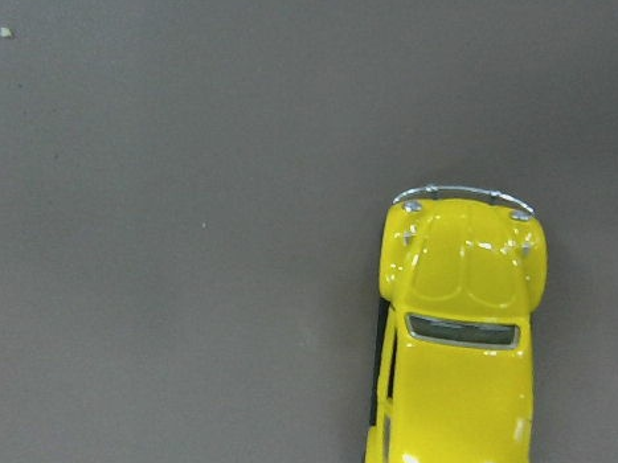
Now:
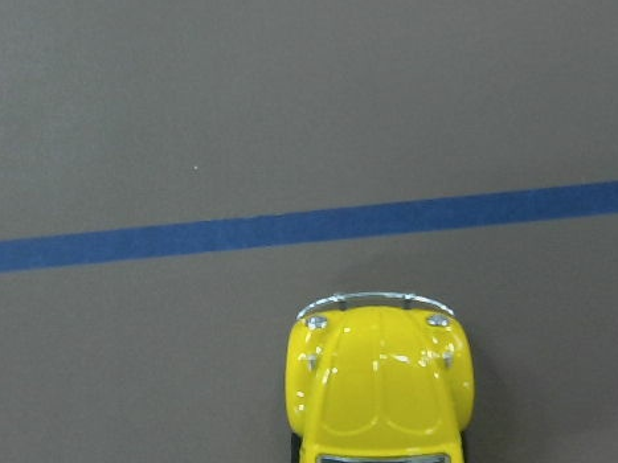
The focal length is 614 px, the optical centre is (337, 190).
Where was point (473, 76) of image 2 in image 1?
out of view
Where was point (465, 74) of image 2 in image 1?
out of view
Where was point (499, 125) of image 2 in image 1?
out of view
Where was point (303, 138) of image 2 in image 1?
out of view
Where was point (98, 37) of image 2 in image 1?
out of view
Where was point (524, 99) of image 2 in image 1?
out of view
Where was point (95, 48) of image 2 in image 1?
out of view
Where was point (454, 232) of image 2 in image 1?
out of view
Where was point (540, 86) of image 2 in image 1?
out of view
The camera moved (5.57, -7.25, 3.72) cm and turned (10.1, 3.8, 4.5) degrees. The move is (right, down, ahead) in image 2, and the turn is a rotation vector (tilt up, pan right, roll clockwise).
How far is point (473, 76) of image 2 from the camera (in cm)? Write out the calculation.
Match in image 1: out of view, so can't triangulate
Estimated depth: about 20.5 cm
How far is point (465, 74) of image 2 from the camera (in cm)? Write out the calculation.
Match in image 1: out of view, so can't triangulate
Estimated depth: about 20.5 cm
